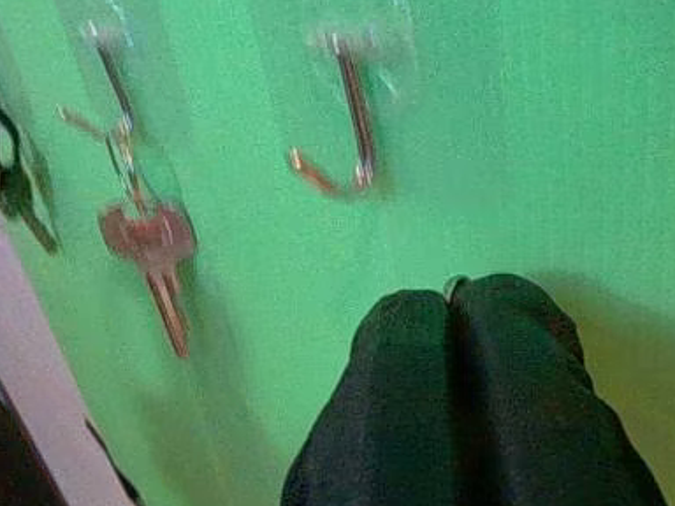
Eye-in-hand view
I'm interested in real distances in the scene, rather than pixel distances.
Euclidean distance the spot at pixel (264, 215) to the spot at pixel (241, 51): 37 millimeters.
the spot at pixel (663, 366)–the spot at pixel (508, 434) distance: 42 millimeters.
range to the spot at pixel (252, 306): 184 millimeters.
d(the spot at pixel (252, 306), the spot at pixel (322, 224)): 51 millimeters.
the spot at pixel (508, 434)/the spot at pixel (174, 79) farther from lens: The spot at pixel (174, 79).
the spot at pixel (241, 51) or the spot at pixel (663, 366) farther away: The spot at pixel (241, 51).
